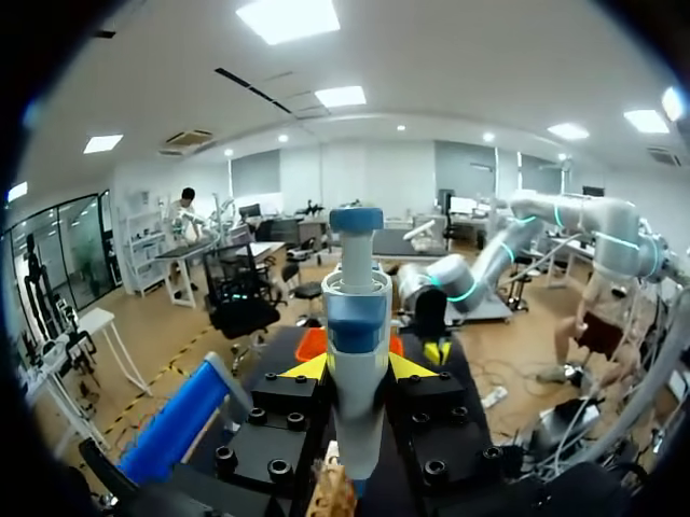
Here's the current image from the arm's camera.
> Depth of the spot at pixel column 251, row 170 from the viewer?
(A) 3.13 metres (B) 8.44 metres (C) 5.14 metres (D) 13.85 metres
(C)
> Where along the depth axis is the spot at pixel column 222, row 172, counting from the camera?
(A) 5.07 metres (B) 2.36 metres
(A)
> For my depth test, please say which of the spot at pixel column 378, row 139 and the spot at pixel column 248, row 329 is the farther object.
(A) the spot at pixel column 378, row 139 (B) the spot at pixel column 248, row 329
(A)
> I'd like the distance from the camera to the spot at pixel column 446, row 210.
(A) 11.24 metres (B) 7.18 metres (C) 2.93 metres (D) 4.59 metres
(D)
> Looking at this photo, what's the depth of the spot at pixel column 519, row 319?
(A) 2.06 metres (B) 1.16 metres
(A)
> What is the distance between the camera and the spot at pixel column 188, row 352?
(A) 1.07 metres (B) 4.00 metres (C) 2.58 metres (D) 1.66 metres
(D)
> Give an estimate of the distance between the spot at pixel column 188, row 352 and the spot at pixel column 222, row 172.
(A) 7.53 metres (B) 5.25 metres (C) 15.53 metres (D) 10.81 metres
(B)
